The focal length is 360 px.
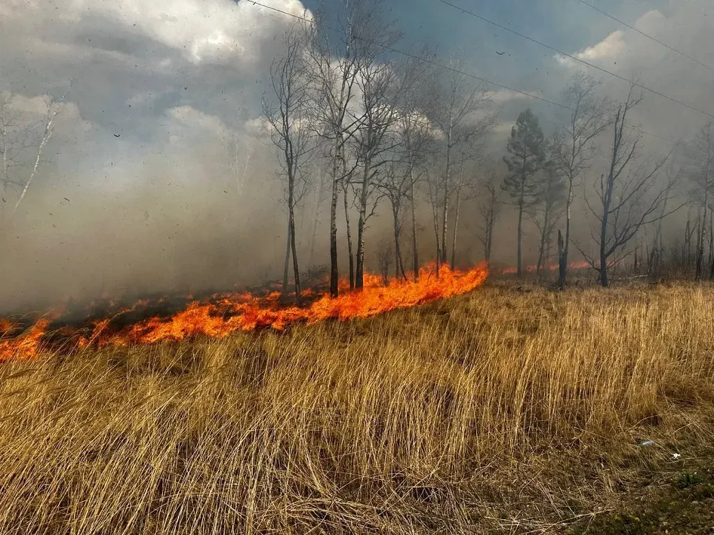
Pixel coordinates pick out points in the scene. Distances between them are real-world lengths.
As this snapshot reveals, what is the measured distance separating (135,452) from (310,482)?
1.77 metres

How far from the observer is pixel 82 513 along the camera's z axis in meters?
2.98

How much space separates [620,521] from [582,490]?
485mm

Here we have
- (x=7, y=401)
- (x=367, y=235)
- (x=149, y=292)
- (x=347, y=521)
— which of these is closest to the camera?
(x=347, y=521)

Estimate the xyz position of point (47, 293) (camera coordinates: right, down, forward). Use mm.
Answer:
(-14674, 1211, 16875)

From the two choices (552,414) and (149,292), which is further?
(149,292)

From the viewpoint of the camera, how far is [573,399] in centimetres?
477

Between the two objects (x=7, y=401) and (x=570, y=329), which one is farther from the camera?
(x=570, y=329)

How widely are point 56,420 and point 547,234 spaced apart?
36.7m

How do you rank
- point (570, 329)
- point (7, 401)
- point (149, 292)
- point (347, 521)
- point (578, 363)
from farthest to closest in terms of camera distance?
1. point (149, 292)
2. point (570, 329)
3. point (578, 363)
4. point (7, 401)
5. point (347, 521)

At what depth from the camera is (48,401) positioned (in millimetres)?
4336

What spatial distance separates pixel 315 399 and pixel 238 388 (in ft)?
4.87

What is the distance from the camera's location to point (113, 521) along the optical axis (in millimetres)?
2988

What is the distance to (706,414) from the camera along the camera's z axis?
4348 millimetres

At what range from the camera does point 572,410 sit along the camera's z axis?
475 cm

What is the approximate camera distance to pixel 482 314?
37.2 feet

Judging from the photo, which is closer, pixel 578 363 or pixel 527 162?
pixel 578 363

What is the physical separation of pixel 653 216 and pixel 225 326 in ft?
173

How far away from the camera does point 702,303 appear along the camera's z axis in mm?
9250

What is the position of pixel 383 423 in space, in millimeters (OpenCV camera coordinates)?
(322, 1909, 4367)

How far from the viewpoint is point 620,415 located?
4562 millimetres

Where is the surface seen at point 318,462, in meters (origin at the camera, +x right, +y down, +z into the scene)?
(-0.39, 1.99, 3.63)

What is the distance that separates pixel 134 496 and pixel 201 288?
18767 mm
